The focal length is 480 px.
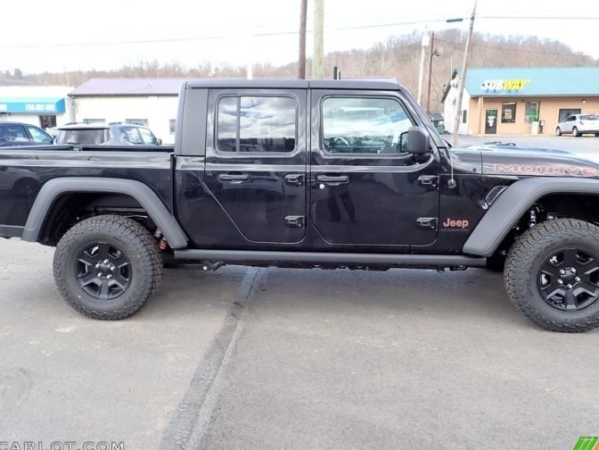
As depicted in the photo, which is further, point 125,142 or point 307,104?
point 125,142

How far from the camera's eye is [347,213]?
4.01m

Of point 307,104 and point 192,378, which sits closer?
point 192,378

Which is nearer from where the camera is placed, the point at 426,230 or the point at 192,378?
the point at 192,378

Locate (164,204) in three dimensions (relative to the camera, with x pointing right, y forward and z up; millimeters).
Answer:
(-1149, 4122, 180)

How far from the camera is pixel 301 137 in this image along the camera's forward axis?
13.2 feet

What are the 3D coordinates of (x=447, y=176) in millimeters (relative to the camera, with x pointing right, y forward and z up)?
(1205, 3908, 397)

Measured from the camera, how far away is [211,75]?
67681 mm

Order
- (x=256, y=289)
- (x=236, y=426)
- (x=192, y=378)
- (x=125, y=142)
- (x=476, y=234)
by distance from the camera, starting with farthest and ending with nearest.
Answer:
(x=125, y=142) → (x=256, y=289) → (x=476, y=234) → (x=192, y=378) → (x=236, y=426)

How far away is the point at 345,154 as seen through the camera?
3990mm

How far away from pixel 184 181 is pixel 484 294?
10.4ft

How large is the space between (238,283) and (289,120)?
200cm

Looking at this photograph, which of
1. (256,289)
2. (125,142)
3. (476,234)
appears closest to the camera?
(476,234)

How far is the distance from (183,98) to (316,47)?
9563 millimetres

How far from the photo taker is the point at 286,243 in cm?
414

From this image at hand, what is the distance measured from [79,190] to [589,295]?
4.29m

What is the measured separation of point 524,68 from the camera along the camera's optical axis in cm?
4488

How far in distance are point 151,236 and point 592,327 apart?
377 cm

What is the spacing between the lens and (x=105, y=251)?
4241mm

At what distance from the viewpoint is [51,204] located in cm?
411

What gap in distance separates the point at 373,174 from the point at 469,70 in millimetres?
46636

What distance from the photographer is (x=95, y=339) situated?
12.7 feet

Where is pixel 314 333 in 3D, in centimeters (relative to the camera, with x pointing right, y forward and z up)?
(12, 398, -89)
